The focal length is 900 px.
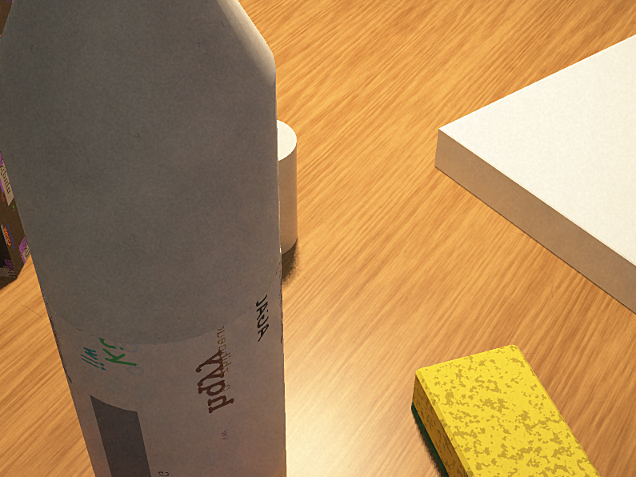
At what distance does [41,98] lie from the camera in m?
0.24

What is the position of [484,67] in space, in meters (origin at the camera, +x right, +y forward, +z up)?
(0.132, 0.711, 0.135)

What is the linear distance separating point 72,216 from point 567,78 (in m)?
0.47

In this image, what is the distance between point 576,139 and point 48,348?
354 millimetres

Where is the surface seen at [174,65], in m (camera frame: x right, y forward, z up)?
(-0.039, 0.242, 0.047)

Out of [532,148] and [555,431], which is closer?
[555,431]

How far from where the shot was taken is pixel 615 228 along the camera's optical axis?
1.718 ft

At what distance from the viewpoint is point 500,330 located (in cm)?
50.8

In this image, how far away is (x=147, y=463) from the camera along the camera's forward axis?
1.134 feet

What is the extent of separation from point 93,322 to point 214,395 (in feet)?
0.18

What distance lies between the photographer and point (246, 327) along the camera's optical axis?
31.3 cm

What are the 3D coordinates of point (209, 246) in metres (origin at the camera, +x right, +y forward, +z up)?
(-0.034, 0.276, -0.003)

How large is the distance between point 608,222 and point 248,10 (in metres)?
0.39

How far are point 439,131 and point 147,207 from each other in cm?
36.9

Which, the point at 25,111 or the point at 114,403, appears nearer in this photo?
the point at 25,111

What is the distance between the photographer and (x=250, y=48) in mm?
264

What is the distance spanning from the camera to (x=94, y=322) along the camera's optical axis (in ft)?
0.96

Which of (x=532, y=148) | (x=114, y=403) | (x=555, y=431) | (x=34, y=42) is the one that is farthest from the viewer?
(x=532, y=148)

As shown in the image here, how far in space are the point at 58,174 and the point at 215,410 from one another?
0.387 feet

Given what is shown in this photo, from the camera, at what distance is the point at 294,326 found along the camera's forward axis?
50.9cm

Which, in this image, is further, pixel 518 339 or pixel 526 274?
pixel 526 274

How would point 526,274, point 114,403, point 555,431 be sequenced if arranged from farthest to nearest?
1. point 526,274
2. point 555,431
3. point 114,403

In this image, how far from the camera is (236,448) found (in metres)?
0.35
